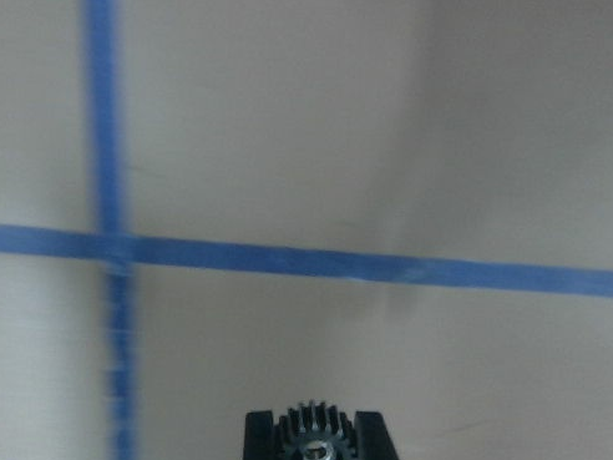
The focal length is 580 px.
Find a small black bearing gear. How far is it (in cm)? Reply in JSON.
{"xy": [317, 438], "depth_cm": 14.2}
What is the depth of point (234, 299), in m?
0.207
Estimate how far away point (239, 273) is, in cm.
20.4
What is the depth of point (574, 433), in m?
0.228
